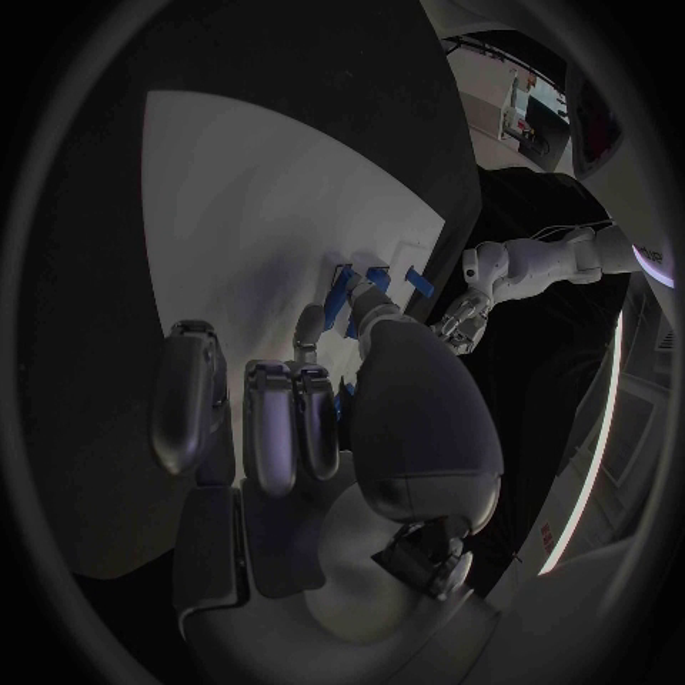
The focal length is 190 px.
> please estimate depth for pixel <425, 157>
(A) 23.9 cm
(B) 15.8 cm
(B)
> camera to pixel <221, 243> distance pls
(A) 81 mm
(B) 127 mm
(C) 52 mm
(A)
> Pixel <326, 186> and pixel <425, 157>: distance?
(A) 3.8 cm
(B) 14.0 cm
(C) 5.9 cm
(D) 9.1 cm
(B)
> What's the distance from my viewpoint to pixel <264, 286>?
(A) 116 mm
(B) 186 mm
(A)
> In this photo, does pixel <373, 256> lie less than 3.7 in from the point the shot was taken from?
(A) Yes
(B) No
(B)
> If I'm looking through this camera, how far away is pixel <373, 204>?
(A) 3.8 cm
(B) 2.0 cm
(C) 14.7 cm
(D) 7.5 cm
(C)
